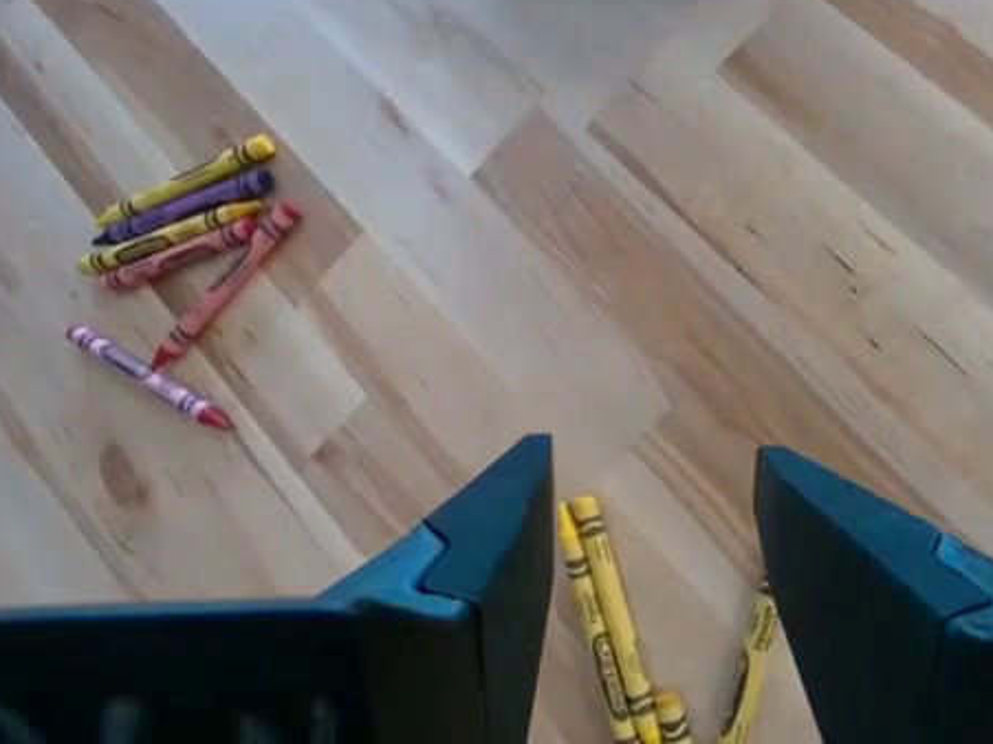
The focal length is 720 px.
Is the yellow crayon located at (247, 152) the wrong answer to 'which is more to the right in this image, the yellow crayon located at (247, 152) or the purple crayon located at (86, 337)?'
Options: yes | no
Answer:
no
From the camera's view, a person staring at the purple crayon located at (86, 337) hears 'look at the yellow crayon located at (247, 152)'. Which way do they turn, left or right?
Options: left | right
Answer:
right
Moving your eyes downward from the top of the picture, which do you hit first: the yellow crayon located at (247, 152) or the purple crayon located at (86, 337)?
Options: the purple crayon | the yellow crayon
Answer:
the yellow crayon
